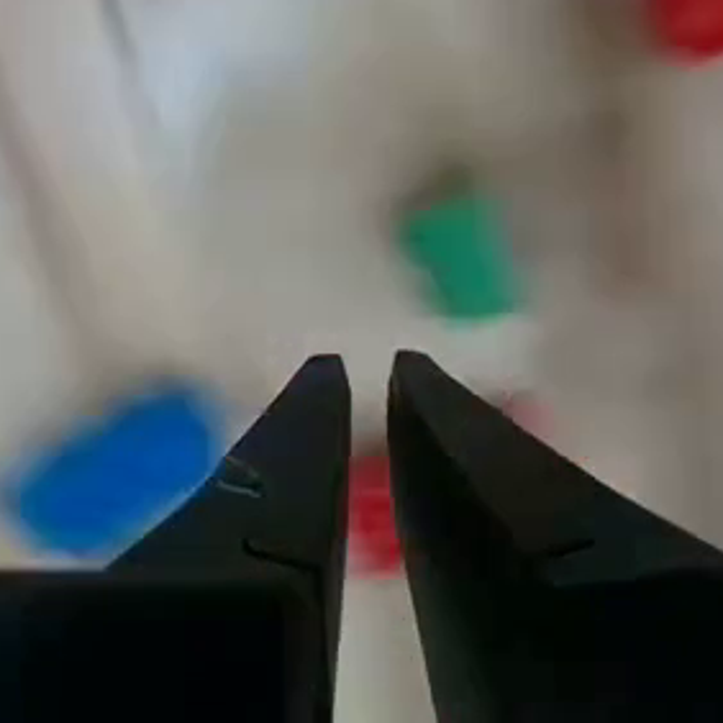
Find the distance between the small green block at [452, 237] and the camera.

20.8 cm

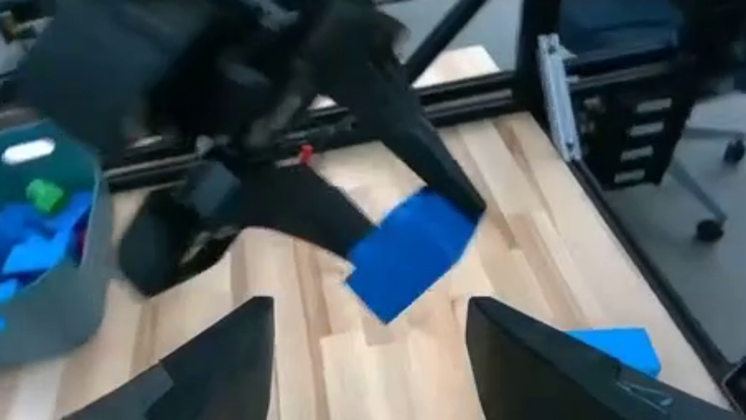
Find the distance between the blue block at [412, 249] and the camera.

15.7 cm

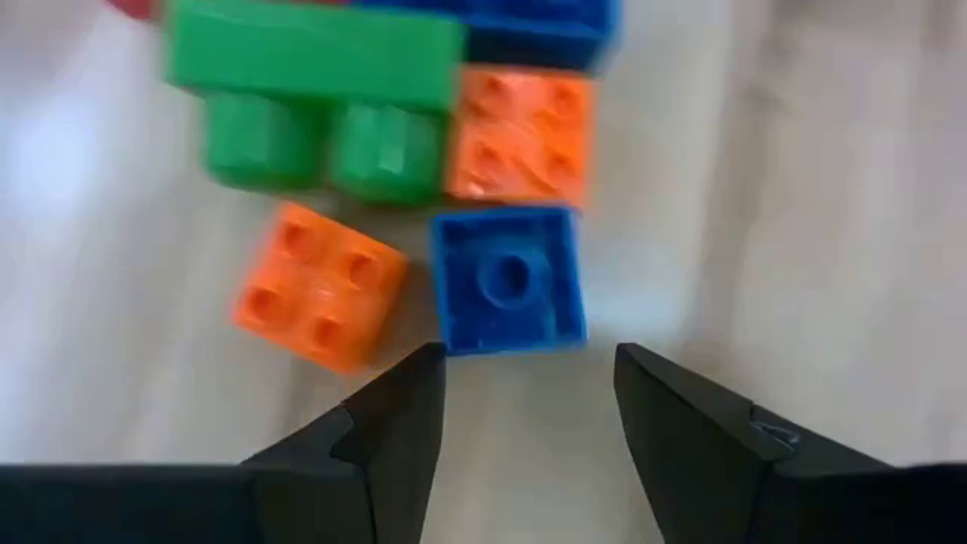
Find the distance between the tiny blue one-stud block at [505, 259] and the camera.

11.1 cm

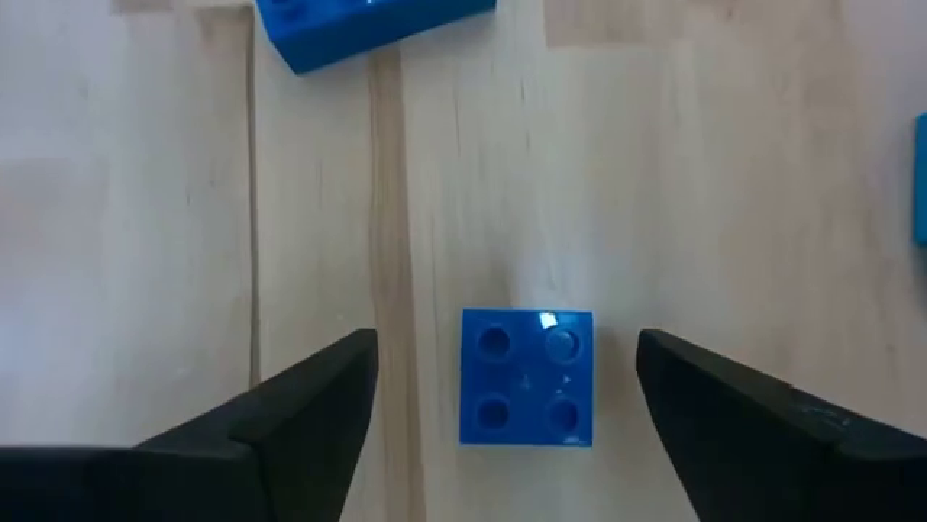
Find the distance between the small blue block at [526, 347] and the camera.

10.9 cm

